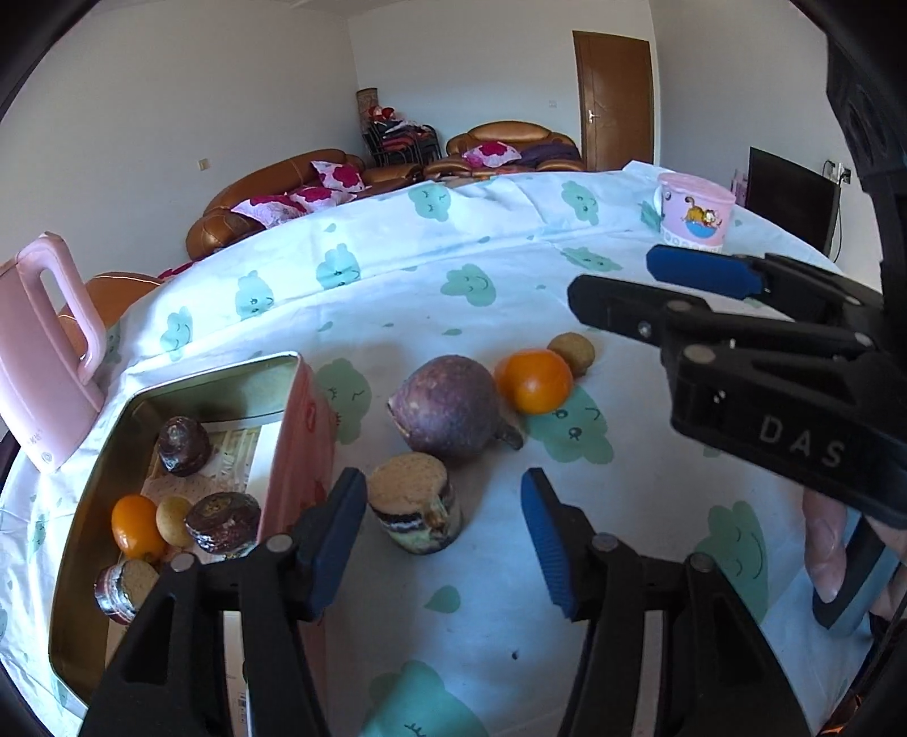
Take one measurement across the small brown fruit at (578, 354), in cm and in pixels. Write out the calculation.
Physical size: about 2.6 cm
Opposite edges: (558, 334), (590, 367)
Size in pixels = sqrt((590 - 558)^2 + (367 - 334)^2) = 46 px
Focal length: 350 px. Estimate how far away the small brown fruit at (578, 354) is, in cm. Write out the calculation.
Depth = focal length * physical size / size in pixels = 350 * 2.6 / 46 = 19.8 cm
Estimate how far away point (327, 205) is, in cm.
205.9
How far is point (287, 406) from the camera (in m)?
0.14
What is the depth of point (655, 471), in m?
0.14
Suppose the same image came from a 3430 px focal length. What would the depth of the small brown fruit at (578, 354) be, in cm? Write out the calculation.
Depth = focal length * physical size / size in pixels = 3430 * 2.6 / 46 = 193.9 cm
